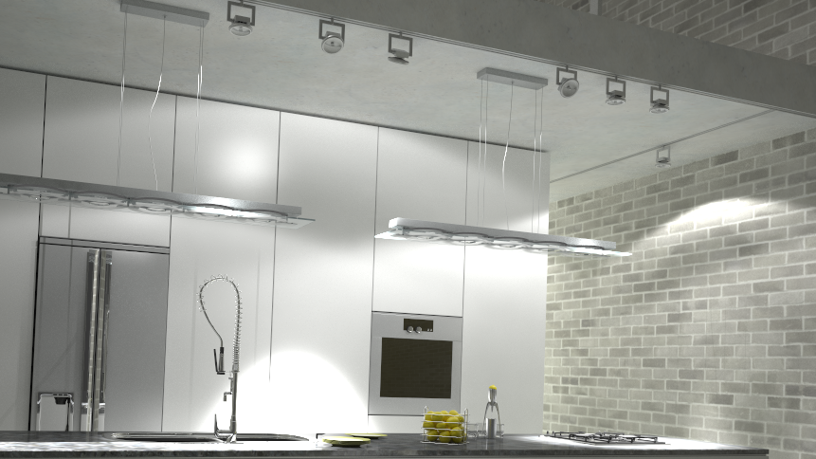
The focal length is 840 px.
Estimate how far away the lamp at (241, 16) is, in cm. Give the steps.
Opposite edges: (240, 1), (240, 36)
Real size ≈ 15.8 cm
Apparent size = 36 − 1 = 35 px
Distance from the camera = focal length × real size / apparent size = 840 × 15.8 / 35 = 379.2 cm
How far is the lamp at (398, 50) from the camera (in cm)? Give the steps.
Opposite edges: (400, 33), (400, 63)
Real size ≈ 14.9 cm
Apparent size = 63 − 33 = 30 px
Distance from the camera = focal length × real size / apparent size = 840 × 14.9 / 30 = 417.2 cm
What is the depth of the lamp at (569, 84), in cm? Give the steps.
Opposite edges: (567, 67), (567, 97)
Real size ≈ 16.2 cm
Apparent size = 97 − 67 = 30 px
Distance from the camera = focal length × real size / apparent size = 840 × 16.2 / 30 = 453.6 cm
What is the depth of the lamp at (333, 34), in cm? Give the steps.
Opposite edges: (331, 19), (331, 54)
Real size ≈ 16.4 cm
Apparent size = 54 − 19 = 35 px
Distance from the camera = focal length × real size / apparent size = 840 × 16.4 / 35 = 393.6 cm
